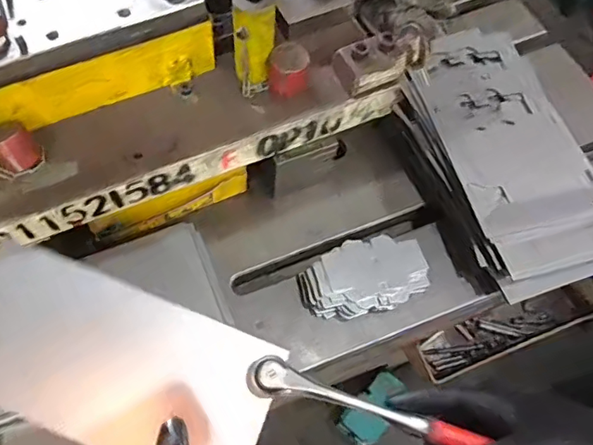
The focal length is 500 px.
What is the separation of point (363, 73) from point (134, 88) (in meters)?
0.238

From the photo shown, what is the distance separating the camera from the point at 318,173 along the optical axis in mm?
633

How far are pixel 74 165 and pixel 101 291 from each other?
0.563ft

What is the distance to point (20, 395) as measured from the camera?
32.6 centimetres

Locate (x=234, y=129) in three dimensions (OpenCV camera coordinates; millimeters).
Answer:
(-66, -95, 510)

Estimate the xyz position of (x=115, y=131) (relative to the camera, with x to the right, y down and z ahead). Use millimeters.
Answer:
(-193, -97, 506)

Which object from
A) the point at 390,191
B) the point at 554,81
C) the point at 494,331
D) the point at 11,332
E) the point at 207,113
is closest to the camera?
the point at 11,332

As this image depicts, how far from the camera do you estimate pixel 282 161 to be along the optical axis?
1.845ft

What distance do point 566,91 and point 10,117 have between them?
0.731m

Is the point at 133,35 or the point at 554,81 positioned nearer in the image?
the point at 133,35

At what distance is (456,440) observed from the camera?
0.360m

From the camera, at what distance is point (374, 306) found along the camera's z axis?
547mm

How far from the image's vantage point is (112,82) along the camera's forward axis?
1.657ft

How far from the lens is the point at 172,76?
0.522 m

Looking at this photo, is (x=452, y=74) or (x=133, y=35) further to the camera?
(x=452, y=74)

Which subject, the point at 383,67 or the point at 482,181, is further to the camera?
the point at 482,181

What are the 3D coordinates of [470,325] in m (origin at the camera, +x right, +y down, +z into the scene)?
(0.277, 0.170, 0.863)

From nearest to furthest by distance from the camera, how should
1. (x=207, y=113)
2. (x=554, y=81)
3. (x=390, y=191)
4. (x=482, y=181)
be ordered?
(x=207, y=113)
(x=482, y=181)
(x=390, y=191)
(x=554, y=81)

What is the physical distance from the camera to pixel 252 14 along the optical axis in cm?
45.9

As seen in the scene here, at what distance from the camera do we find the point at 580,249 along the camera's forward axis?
580 mm

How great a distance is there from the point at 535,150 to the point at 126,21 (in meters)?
0.468

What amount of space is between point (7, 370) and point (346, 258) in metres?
0.348

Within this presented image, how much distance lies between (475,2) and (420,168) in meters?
0.357
